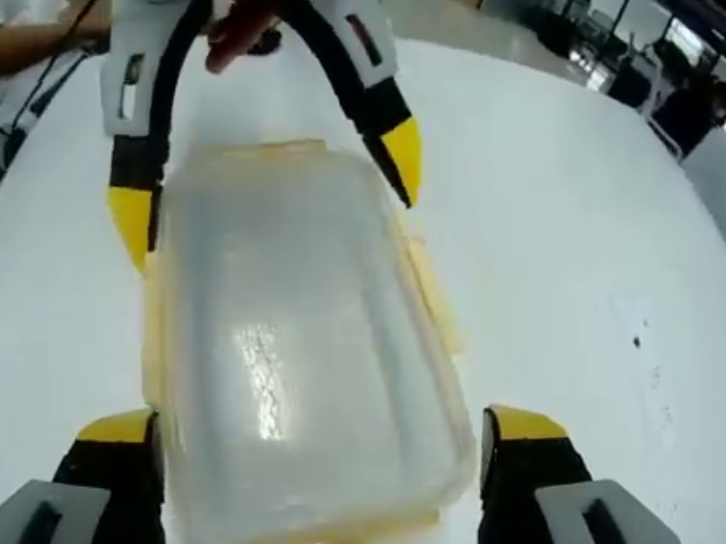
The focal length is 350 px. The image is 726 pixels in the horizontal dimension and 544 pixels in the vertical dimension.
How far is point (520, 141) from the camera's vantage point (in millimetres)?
357

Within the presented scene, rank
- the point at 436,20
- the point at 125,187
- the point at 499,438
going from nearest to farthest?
the point at 499,438, the point at 125,187, the point at 436,20

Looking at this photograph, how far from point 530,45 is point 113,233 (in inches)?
172.09

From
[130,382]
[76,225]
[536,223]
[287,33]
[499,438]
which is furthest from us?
[287,33]

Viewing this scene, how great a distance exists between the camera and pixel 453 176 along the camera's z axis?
0.295 meters

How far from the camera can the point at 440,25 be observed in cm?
262.0

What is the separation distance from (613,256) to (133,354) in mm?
421

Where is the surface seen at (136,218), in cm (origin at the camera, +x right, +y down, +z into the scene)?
(-9.8, -2.2, 12.6)

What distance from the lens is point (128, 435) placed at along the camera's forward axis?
0.073 meters

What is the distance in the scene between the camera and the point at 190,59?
32.9 cm

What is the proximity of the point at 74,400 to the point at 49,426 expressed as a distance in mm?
27

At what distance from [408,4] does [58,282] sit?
391.8 centimetres

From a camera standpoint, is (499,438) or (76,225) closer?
(499,438)

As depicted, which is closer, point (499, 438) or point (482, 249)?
point (499, 438)

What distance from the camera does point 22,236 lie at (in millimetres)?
176

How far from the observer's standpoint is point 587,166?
0.375 m

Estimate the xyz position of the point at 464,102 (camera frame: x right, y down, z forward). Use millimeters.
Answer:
(130, -204, 376)

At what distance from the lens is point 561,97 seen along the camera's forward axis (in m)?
0.488

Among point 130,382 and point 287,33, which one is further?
point 287,33

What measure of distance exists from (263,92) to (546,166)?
1.054ft

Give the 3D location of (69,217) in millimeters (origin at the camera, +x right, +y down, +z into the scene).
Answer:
(-226, -40, 196)

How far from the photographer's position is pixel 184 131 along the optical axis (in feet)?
0.860

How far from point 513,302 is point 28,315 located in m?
0.347
